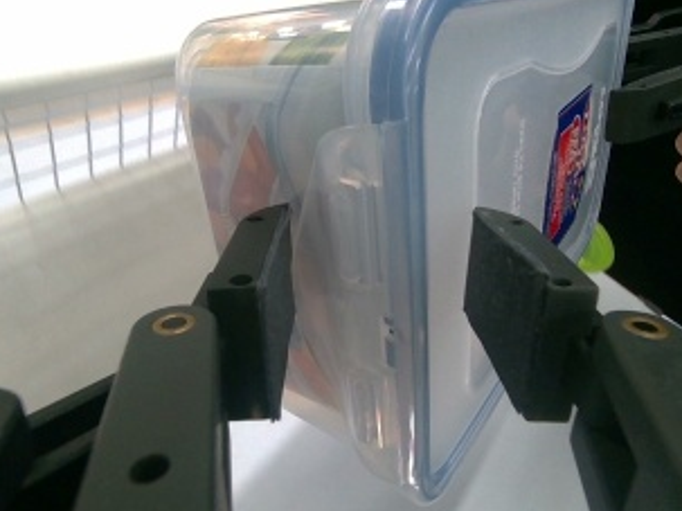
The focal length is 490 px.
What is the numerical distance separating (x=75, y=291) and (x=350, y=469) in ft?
0.651

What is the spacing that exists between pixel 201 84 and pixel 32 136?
1.012ft

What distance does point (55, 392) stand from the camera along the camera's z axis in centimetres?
25.5

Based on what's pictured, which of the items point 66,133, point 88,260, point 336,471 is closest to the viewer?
point 336,471

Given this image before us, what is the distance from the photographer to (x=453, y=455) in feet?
0.569

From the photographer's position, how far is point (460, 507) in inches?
11.82

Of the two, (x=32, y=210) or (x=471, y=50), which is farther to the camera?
(x=32, y=210)

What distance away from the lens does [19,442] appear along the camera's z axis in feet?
0.199

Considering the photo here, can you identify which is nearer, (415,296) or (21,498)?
(21,498)

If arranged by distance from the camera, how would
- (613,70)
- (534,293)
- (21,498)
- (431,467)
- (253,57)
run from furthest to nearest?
(613,70)
(431,467)
(253,57)
(534,293)
(21,498)

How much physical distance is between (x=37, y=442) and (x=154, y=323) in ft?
0.073

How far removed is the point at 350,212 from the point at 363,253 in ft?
0.035

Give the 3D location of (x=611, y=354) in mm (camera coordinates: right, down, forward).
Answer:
(40, 15, 71)

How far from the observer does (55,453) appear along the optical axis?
0.220ft

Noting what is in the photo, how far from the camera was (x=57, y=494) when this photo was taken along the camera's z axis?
6.5cm

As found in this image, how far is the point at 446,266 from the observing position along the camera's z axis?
0.433 ft

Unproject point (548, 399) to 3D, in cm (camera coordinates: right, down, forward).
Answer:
(3.7, 2.6, 8.7)

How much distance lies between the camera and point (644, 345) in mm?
71

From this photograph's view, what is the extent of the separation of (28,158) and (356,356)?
34.0 centimetres

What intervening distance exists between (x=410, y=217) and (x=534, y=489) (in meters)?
0.299

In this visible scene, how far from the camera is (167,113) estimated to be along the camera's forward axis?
45.6 centimetres

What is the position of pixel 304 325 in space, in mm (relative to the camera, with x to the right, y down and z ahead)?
(-11, 21, 150)
